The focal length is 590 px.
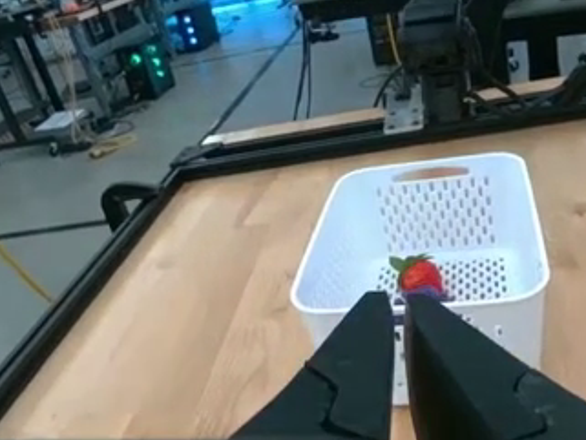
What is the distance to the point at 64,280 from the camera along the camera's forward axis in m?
2.551

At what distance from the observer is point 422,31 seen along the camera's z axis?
2.211 ft

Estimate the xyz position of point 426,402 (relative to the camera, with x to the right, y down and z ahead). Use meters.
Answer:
(0.020, 0.028, 0.088)

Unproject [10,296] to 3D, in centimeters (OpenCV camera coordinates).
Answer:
(-116.2, 31.9, 255.5)

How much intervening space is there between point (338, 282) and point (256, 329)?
0.087m

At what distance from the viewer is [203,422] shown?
40.4cm

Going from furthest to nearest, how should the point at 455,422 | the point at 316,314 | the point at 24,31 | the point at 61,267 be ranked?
the point at 24,31 > the point at 61,267 > the point at 316,314 > the point at 455,422

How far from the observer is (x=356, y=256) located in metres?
0.496

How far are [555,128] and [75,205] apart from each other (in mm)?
3006

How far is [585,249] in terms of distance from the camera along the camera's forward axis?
1.512 ft

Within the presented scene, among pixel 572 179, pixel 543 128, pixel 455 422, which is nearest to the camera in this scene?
pixel 455 422

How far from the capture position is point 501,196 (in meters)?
0.459

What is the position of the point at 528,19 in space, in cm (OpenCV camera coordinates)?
(40.7, -34.6, 98.2)

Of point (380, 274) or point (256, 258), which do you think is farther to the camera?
point (256, 258)

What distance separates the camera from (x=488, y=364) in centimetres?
7.4

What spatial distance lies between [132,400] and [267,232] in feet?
0.783

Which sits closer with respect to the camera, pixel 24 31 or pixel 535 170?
pixel 535 170

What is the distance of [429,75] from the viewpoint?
2.339 feet

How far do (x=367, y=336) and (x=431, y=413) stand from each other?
1.5 centimetres

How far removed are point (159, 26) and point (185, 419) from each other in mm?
5013

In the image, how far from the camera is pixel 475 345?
8.0 cm

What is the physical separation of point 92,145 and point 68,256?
5.161 feet

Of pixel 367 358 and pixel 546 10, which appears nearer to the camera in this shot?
pixel 367 358
